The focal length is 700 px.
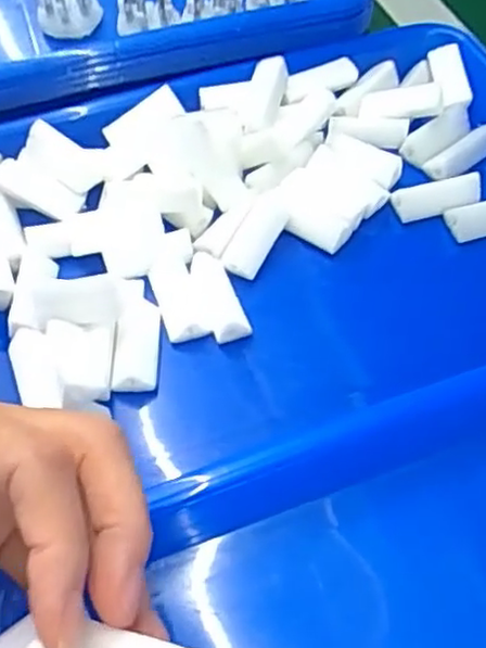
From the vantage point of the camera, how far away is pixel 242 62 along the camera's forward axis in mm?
424

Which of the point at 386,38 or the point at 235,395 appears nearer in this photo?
the point at 235,395

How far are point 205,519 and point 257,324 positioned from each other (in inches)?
4.08

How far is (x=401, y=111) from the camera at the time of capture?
1.325 feet

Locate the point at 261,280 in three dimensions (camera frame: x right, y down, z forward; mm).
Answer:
(10, -22, 360)

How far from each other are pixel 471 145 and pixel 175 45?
180 mm

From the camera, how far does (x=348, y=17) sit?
1.442 feet

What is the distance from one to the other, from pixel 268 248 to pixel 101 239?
0.09m

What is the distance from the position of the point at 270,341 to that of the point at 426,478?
0.10 meters

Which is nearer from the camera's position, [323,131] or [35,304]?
[35,304]

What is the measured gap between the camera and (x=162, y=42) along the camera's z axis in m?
0.41

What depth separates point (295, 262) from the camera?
37.0 cm

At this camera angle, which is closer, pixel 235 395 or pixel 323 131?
pixel 235 395

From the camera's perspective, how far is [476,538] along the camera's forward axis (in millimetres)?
305

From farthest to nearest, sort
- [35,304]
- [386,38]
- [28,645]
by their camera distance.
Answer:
[386,38], [35,304], [28,645]

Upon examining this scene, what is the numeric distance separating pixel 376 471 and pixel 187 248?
0.15 m

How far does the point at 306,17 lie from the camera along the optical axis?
1.408ft

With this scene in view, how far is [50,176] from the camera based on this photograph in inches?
14.99

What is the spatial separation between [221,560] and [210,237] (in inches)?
6.49

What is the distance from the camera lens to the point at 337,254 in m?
0.38

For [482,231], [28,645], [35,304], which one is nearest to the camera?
[28,645]

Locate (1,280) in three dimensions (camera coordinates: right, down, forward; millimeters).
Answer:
(-116, -20, 340)

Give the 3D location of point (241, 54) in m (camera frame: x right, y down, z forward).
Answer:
(-0.001, -0.158, 0.427)
